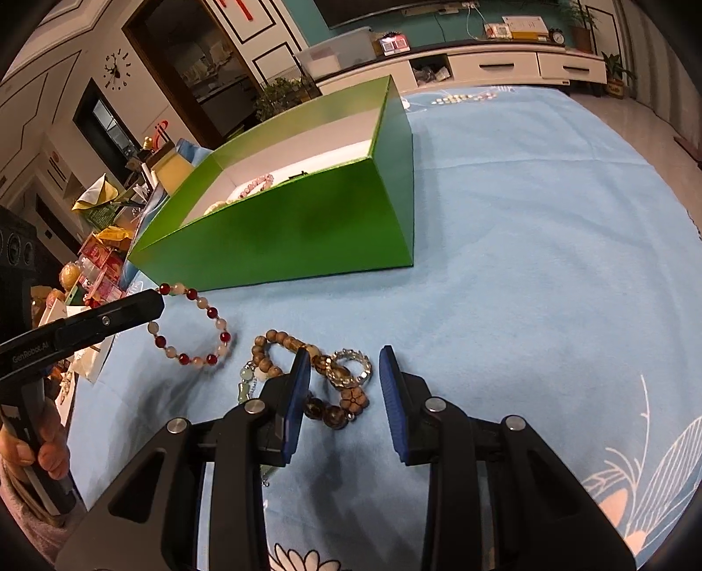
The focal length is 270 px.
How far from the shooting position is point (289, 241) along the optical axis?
0.509 ft

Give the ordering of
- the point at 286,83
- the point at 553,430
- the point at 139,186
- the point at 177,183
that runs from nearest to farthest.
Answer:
the point at 553,430, the point at 177,183, the point at 139,186, the point at 286,83

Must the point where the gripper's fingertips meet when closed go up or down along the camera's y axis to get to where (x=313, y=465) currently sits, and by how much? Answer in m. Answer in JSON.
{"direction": "down", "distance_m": 0.049}

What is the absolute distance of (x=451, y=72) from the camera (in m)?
1.16

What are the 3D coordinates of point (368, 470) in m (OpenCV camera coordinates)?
(0.009, 0.080, 0.098)

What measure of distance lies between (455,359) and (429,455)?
5.8 centimetres

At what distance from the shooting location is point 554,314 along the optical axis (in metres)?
0.10

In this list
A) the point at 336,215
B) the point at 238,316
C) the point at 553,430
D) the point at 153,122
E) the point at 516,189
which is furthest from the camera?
the point at 153,122

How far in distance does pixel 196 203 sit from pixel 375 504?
0.36 metres

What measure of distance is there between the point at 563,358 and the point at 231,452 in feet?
0.43

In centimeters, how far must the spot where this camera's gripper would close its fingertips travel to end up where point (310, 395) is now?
2.7

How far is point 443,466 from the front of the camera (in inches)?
2.07

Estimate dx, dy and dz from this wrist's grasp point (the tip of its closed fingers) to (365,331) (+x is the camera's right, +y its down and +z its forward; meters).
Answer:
(0.009, -0.012, 0.014)

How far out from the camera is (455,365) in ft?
0.37

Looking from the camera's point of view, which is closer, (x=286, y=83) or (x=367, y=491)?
(x=367, y=491)

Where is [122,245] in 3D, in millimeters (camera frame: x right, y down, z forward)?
(-463, -83, 410)

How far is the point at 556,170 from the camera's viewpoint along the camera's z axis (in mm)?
151

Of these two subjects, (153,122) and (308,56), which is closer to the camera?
(308,56)

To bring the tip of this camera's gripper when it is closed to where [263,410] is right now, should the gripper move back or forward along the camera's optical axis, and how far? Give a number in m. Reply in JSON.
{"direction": "back", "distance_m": 0.054}

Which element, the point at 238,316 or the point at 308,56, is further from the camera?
the point at 308,56

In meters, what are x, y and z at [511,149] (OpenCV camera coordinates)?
(0.147, -0.121, 0.185)

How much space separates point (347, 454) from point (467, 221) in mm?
151

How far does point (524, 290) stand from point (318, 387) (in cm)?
11.8

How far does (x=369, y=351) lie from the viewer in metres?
0.13

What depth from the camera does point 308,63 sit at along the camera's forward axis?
4.091ft

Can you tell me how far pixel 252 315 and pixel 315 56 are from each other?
1763 mm

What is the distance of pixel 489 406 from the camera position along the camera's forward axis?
95 millimetres
